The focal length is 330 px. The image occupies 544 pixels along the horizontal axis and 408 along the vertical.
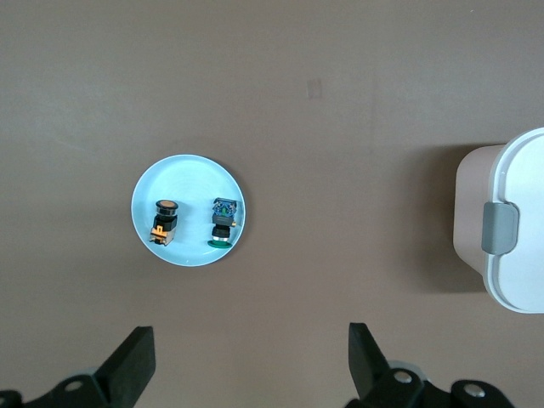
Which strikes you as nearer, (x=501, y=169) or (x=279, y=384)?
(x=501, y=169)

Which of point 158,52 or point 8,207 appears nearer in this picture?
point 158,52

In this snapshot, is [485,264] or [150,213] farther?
[150,213]

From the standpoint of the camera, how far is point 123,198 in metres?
0.546

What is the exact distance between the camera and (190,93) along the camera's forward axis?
51.6 cm

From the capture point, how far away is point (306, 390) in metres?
0.611

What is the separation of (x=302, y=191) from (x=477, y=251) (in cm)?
26.5

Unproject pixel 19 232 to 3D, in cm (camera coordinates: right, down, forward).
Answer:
(-43.5, 4.2, 55.6)

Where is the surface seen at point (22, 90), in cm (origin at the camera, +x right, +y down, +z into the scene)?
(-39.8, -18.5, 51.5)

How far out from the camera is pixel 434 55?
19.98 inches

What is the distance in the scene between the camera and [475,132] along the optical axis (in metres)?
0.528

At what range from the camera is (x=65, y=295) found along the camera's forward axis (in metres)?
0.576

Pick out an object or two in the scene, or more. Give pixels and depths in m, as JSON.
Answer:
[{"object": "orange switch", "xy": [163, 220], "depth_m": 0.517}, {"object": "light blue plate", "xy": [189, 173], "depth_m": 0.537}]

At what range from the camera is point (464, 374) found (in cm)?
60.5

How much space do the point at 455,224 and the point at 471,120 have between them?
0.170 meters

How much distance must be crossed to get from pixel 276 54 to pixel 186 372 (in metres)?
0.574

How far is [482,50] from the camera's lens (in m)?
0.507

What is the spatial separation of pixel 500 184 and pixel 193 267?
1.528 ft
